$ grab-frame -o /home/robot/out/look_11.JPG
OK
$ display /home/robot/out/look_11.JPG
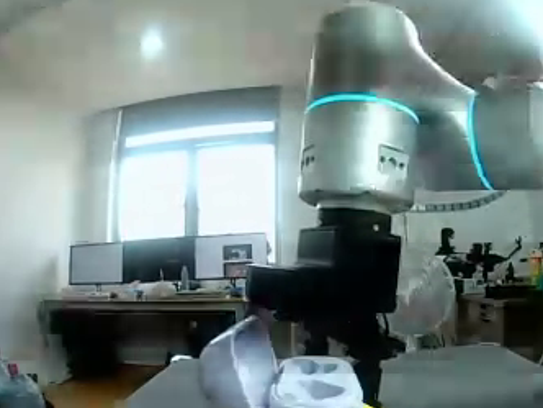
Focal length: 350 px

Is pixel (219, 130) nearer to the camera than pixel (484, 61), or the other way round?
pixel (484, 61)
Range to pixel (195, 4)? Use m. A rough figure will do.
2.0
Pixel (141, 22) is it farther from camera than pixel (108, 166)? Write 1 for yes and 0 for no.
0
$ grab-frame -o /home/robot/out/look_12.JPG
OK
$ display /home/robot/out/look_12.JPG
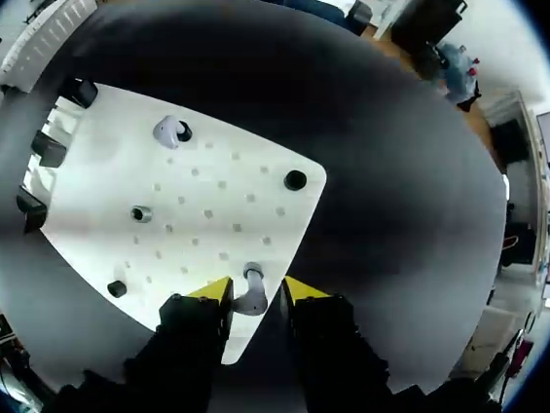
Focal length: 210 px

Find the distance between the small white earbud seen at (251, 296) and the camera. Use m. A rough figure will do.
0.1
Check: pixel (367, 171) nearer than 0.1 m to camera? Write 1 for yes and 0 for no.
0
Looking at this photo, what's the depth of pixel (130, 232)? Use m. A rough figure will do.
0.1
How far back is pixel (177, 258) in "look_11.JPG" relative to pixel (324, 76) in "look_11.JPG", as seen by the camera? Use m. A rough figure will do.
2.4
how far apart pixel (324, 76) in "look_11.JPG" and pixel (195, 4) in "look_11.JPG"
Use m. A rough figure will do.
2.2
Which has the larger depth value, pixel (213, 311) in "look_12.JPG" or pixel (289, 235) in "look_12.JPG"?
pixel (289, 235) in "look_12.JPG"
